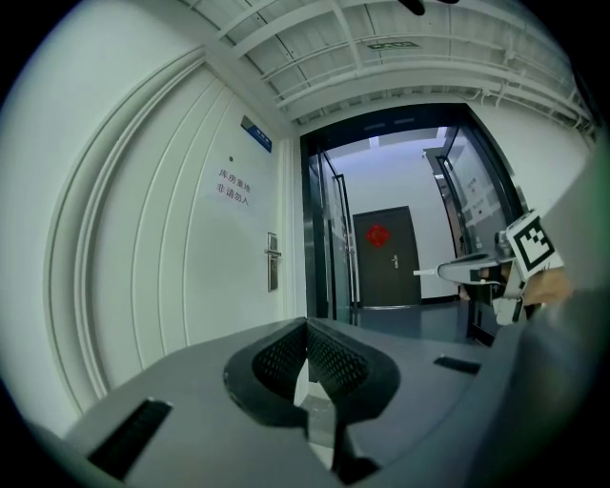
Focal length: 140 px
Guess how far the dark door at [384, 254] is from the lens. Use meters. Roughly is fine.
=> 3.21 m
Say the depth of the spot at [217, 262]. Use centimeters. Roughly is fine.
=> 51 cm
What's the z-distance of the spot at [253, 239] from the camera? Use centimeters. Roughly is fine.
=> 71 cm
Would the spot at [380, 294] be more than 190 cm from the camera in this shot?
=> yep
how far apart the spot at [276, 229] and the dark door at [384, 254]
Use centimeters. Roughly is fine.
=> 317 cm
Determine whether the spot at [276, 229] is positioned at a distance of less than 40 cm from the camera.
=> nope
